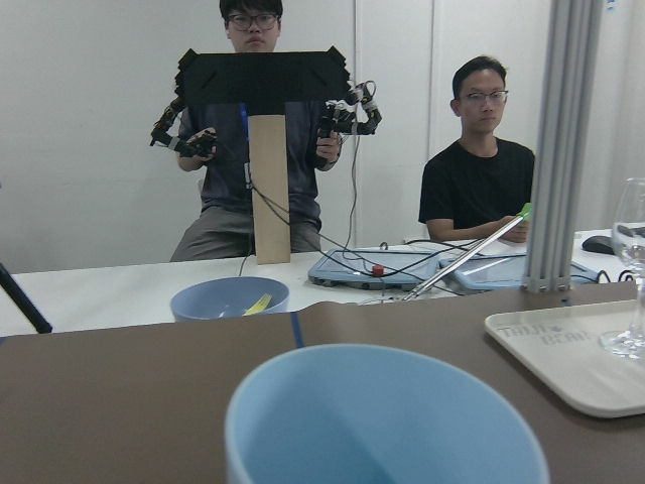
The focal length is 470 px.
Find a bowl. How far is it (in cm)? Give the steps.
Position in the image: (229, 296)
Endpoints: (170, 303), (288, 291)
Size in the image = √((288 - 170)² + (303 - 291)²) = 119 px
True size ≈ 19.6 cm
Distance from the camera = focal length × true size / size in the image = 470 × 19.6 / 119 = 77.4 cm
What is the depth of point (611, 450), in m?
0.39
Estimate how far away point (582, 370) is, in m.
0.51
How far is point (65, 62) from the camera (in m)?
2.20
